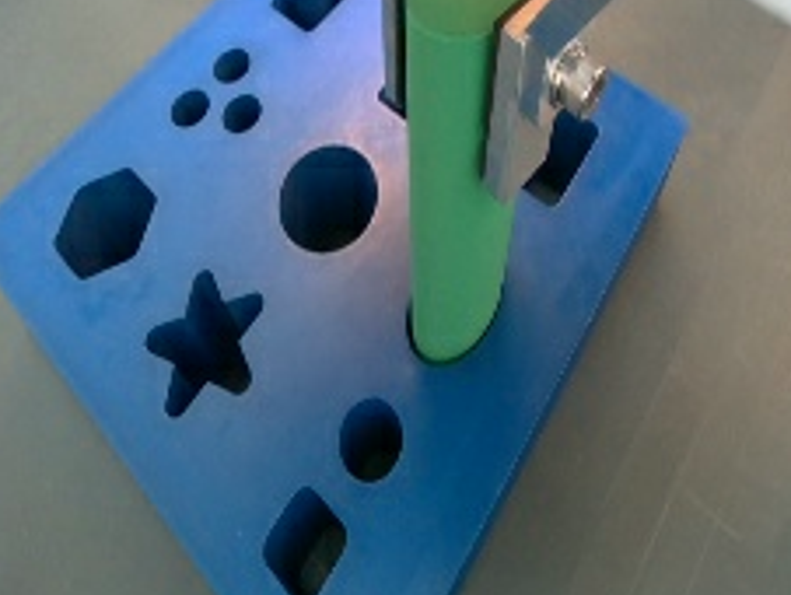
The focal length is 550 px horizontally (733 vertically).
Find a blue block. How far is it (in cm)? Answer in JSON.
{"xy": [232, 323], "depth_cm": 22.8}
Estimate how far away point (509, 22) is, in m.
0.119
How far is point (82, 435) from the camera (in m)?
0.249
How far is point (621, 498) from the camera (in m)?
0.230
